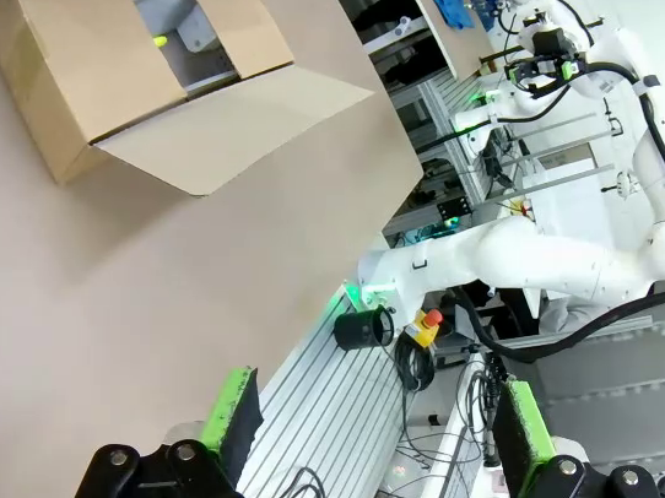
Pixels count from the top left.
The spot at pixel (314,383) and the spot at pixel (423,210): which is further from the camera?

The spot at pixel (423,210) is further away.

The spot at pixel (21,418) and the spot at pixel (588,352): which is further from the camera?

The spot at pixel (588,352) is further away.

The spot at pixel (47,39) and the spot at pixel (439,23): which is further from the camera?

The spot at pixel (439,23) is further away.

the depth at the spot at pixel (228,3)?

That's 51.4 cm.

